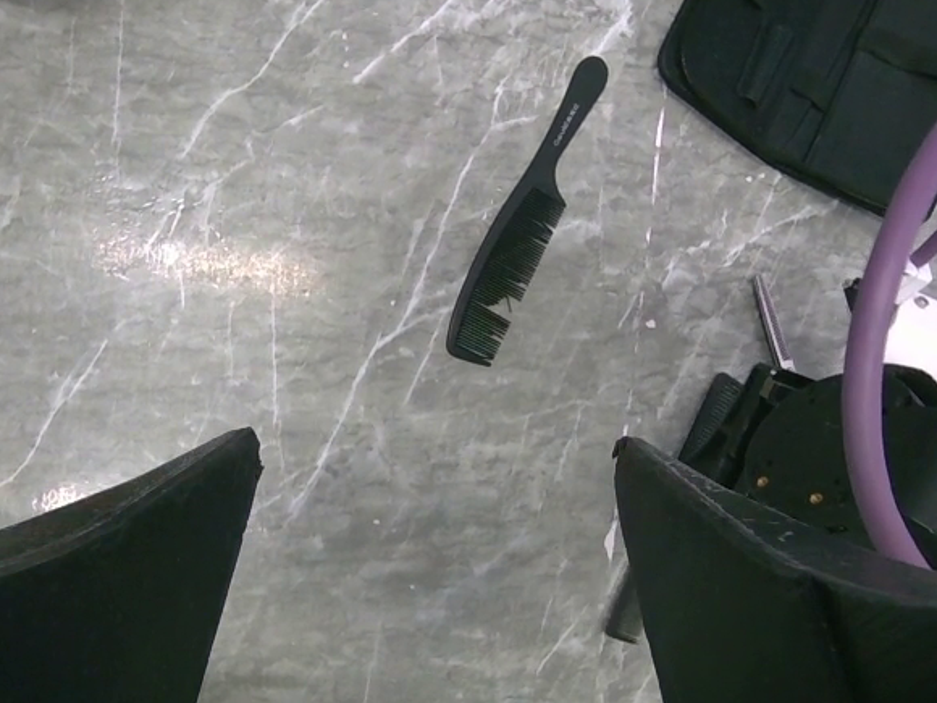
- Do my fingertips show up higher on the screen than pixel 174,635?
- Yes.
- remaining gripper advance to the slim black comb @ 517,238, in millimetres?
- That'd be 222 mm.
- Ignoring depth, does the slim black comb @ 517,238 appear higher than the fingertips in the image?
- Yes.
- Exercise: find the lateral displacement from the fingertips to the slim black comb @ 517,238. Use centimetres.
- Probably 3.8 cm to the right.
